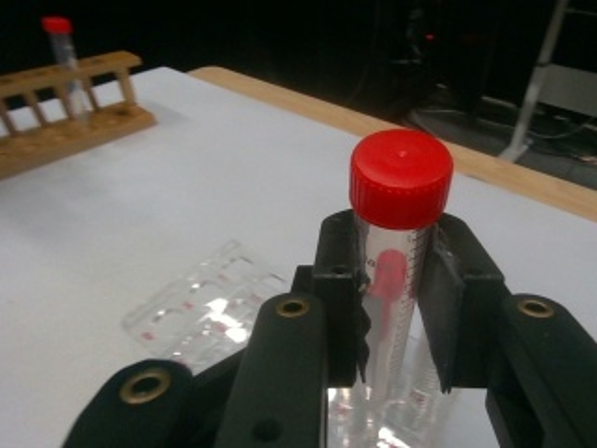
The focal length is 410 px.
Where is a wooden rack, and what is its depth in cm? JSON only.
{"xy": [13, 154], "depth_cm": 42.4}
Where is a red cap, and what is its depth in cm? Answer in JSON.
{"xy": [402, 161], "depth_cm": 6.8}
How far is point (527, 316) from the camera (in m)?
0.067
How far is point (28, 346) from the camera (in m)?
0.266
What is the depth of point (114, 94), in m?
0.591
